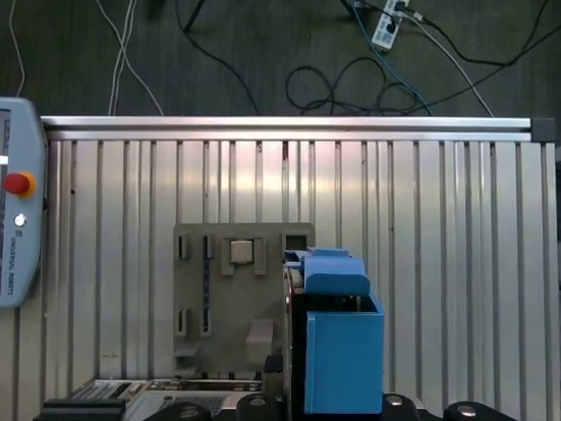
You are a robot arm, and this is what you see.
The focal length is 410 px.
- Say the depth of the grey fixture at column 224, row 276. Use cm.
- ~59.4 cm.
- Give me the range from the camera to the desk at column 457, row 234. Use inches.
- ~23.8 in.
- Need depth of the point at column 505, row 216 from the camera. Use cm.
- ~60.5 cm.
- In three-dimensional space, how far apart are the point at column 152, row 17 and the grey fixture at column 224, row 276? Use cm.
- ~127.3 cm.
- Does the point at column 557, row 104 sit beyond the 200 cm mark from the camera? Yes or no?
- No.
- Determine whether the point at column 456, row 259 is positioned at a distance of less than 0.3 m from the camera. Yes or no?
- No.
